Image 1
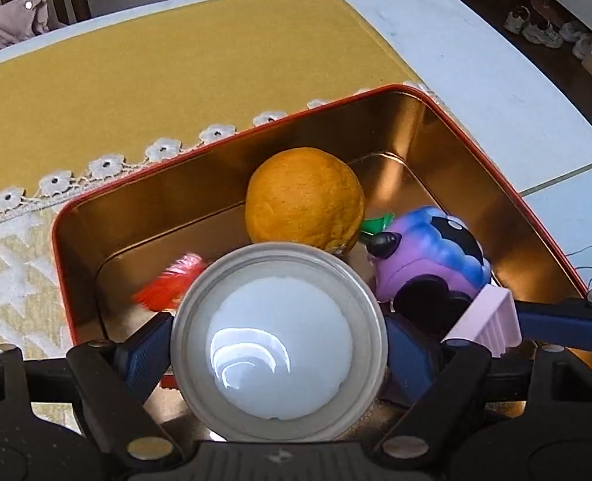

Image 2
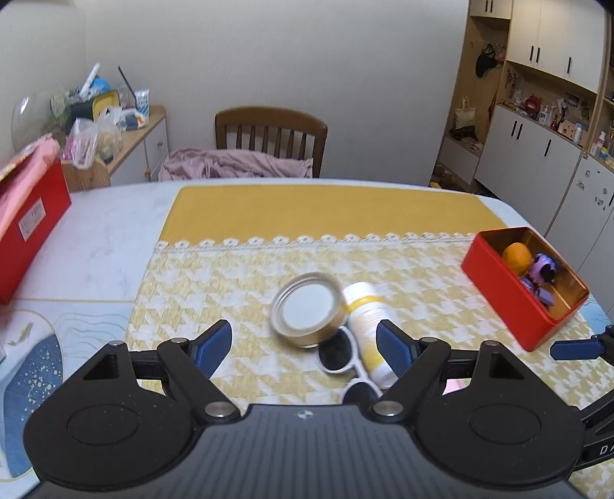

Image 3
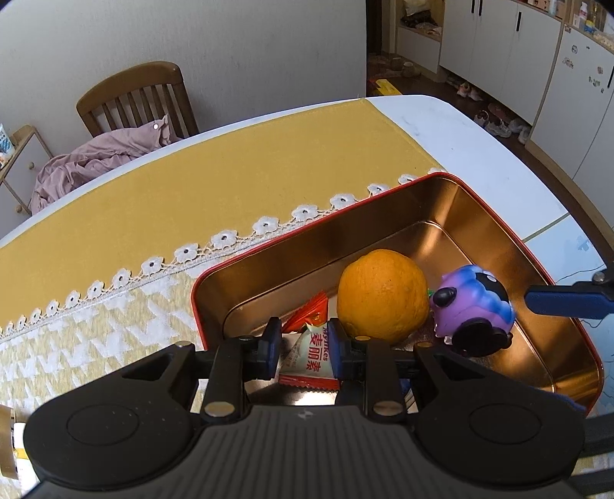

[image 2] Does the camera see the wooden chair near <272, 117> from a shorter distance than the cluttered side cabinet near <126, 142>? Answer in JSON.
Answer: {"value": false}
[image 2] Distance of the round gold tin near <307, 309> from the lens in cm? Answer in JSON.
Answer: {"value_cm": 27.2}
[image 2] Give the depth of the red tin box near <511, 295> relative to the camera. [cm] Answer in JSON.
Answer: {"value_cm": 30.2}
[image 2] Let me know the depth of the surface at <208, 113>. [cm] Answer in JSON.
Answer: {"value_cm": 99.0}
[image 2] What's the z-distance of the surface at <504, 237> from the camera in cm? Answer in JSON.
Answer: {"value_cm": 39.8}
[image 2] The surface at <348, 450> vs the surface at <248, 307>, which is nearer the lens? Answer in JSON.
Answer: {"value": "surface at <348, 450>"}
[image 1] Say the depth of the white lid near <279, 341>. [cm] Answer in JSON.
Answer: {"value_cm": 14.8}
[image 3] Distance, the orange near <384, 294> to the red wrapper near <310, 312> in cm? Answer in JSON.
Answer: {"value_cm": 4.2}
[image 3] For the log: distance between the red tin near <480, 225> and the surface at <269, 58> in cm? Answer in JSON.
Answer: {"value_cm": 97.1}
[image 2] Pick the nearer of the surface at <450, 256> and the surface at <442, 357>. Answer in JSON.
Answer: {"value": "surface at <442, 357>"}
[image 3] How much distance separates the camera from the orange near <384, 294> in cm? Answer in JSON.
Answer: {"value_cm": 13.5}
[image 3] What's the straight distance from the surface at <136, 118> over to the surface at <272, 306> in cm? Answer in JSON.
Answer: {"value_cm": 92.2}
